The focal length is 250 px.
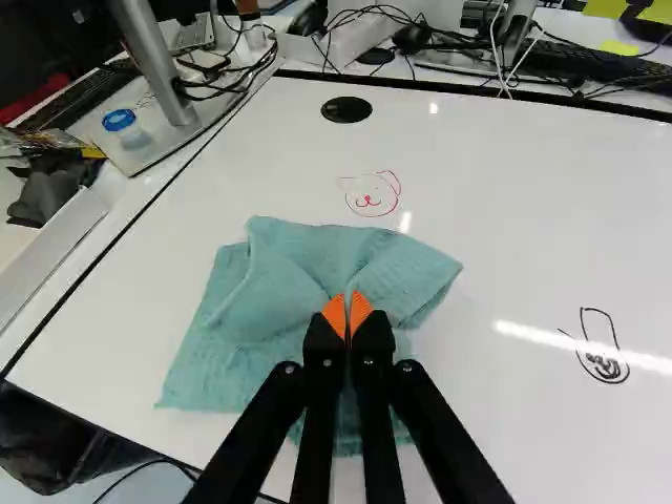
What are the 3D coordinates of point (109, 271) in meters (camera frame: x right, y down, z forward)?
(-0.244, 0.010, 0.253)

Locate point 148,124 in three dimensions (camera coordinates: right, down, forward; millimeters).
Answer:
(-402, -280, 499)

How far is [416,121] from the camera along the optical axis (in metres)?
0.400

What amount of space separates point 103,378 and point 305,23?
0.669 m

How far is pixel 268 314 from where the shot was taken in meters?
0.193

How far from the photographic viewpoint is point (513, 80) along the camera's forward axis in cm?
45.1

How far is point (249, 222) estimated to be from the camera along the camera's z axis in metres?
0.261

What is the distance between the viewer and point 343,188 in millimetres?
321

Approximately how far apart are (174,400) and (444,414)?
192 mm

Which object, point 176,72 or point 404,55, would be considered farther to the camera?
point 404,55

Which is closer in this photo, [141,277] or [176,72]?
[141,277]

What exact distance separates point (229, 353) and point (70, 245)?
1.091 ft

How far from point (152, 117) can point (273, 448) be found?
0.674 meters

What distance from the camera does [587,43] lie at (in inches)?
22.07

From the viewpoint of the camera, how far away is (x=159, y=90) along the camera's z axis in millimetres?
425

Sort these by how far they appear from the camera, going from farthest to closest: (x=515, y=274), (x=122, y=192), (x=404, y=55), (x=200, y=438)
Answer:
1. (x=404, y=55)
2. (x=122, y=192)
3. (x=515, y=274)
4. (x=200, y=438)

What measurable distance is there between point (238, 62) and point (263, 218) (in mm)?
649

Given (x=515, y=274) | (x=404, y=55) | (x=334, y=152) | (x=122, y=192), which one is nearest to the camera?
(x=515, y=274)

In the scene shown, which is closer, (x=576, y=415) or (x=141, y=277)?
(x=576, y=415)

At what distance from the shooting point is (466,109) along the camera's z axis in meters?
0.415

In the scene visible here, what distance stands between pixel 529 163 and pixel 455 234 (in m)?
0.178

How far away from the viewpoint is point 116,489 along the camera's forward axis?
2.251 ft

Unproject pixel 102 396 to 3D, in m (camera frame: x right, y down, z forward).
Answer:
(-0.193, 0.106, 0.192)
